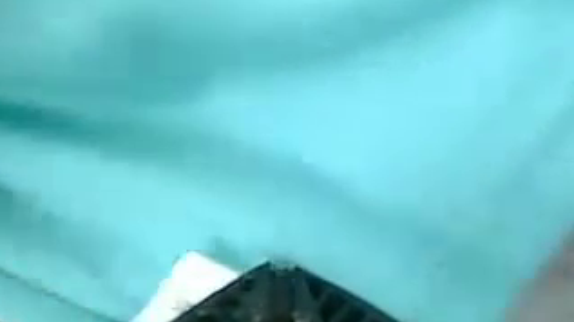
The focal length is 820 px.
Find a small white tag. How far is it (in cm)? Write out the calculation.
Position in the image: (198, 277)
Edge pixels: (134, 316), (216, 263)
Apparent size = √((216 − 134)² + (316 − 263)²) = 98 px
True size ≈ 1.9 cm
Distance from the camera = focal length × true size / apparent size = 820 × 1.9 / 98 = 15.9 cm
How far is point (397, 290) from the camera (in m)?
0.15
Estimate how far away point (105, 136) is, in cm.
14.4
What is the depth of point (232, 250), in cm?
15.0
